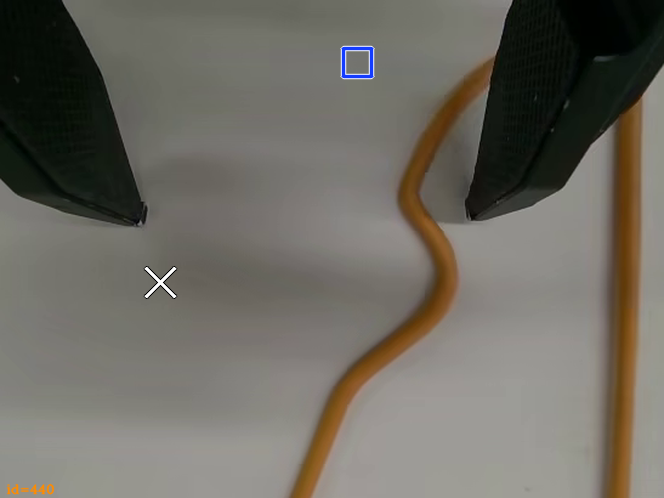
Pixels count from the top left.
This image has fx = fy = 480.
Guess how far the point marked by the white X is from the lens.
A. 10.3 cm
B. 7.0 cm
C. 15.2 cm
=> A. 10.3 cm
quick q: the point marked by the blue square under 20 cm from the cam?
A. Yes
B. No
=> A. Yes
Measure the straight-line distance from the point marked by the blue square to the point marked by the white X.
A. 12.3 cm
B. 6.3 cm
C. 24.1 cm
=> B. 6.3 cm
